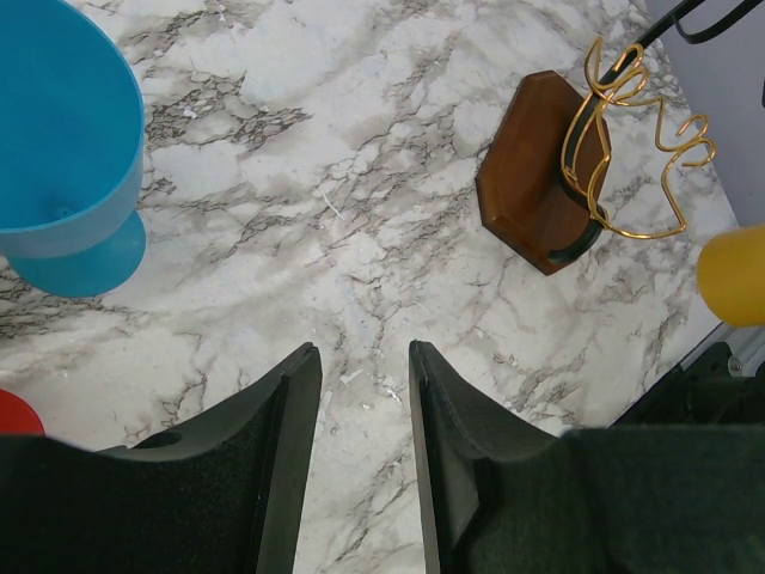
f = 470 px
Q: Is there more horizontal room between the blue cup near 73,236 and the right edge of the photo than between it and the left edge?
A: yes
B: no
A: A
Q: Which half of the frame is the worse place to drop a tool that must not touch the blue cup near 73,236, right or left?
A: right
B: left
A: B
